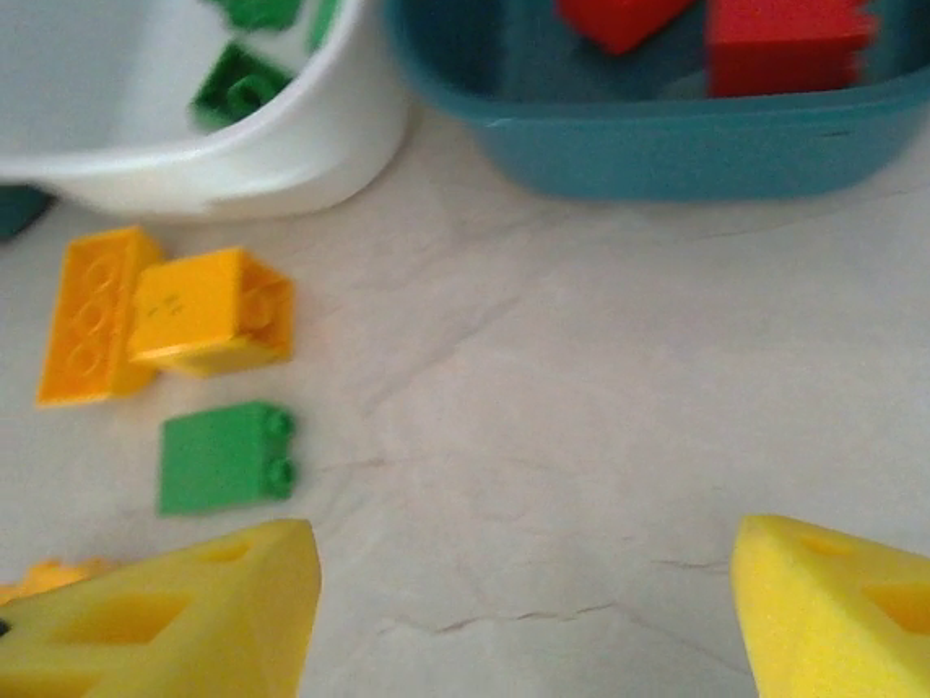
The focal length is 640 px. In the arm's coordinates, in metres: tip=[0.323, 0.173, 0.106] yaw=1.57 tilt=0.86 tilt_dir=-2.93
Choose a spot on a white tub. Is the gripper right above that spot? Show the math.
White tub: at (195, 170)
Where the gripper would land: (604, 555)
Gap right in the image ≈ -0.107 m
Gap up in the image ≈ 0.108 m
Image right, in the arm's axes = (cos(yaw), sin(yaw)) = (cos(1.57), sin(1.57)) = (0.001, 1.000)
Image up, in the arm's axes = (-sin(yaw), cos(yaw)) = (-1.000, 0.001)
Move = gap right · image right + gap up · image up = -0.107 · (0.001, 1.000) + 0.108 · (-1.000, 0.001) = (-0.108, -0.107) m
Goal = tip + move = (0.323, 0.173) + (-0.108, -0.107) = (0.215, 0.066) m
Length of the move = √((-0.108)² + (-0.107)²) = 0.152 m
Lined up (within 0.02 m)? 0.152 ≥ 0.02, so no
